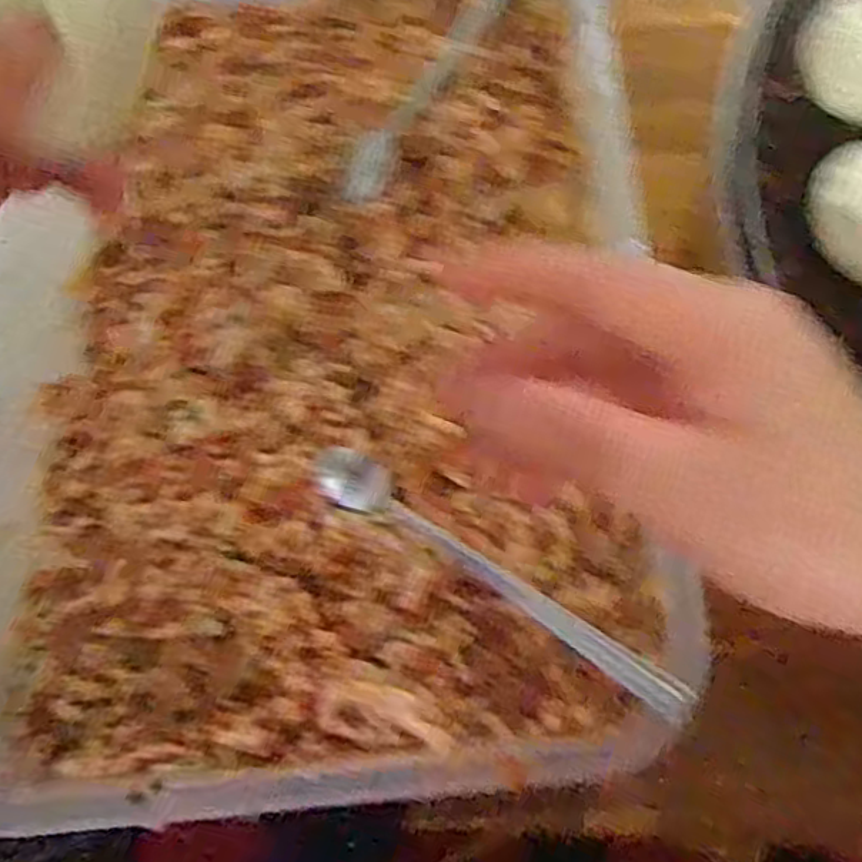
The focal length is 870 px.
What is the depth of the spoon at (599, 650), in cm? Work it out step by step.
Edge pixels: (316, 458), (696, 706)
True size across the view: about 17.5 cm
Apparent size = sqrt((696 - 316)^2 + (706 - 458)^2) = 454 px
Distance from the camera = focal length * true size / apparent size = 870 * 17.5 / 454 = 33.5 cm
